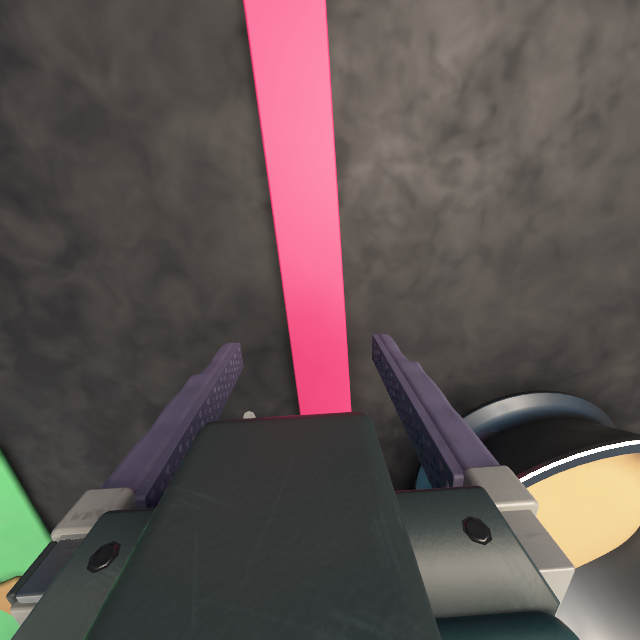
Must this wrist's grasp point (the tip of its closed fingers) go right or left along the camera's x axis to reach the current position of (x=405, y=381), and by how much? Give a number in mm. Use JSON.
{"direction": "right", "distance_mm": 45}

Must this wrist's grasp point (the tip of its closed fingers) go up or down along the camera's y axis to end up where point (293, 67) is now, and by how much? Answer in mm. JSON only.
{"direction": "up", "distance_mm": 197}

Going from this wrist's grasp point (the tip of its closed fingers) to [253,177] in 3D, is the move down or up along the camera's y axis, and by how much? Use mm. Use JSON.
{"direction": "up", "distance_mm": 139}

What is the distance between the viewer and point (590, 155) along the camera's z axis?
22.7 cm

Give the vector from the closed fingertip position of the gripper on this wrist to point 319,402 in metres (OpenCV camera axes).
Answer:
(0.007, 0.067, 0.112)

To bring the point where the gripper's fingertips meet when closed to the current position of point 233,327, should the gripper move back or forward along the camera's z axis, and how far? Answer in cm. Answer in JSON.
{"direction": "forward", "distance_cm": 10.1}

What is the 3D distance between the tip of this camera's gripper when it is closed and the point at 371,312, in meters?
0.120

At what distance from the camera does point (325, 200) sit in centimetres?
21.6

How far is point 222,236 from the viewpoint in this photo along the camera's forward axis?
240 mm

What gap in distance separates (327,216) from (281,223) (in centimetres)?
3.8

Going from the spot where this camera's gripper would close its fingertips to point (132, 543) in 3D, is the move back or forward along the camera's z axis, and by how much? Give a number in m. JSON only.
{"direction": "back", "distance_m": 0.118}

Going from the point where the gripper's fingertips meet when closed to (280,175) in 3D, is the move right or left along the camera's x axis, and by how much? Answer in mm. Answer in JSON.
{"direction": "left", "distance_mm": 23}

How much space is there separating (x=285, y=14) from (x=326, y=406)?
0.314 m

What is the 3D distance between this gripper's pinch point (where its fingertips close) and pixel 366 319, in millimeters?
118

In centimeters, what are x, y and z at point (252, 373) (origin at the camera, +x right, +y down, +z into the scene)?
(-7.2, 5.7, 28.6)

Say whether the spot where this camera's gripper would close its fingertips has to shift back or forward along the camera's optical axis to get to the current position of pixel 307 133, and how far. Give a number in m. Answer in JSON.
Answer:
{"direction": "forward", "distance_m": 0.034}

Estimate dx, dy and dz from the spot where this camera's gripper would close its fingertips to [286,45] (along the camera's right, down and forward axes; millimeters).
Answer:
(-15, -208, 17)

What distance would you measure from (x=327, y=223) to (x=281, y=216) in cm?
3.8

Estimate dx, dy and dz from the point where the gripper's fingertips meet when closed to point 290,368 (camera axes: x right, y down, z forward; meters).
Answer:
(-0.024, 0.033, 0.118)

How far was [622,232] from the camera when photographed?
24.9cm
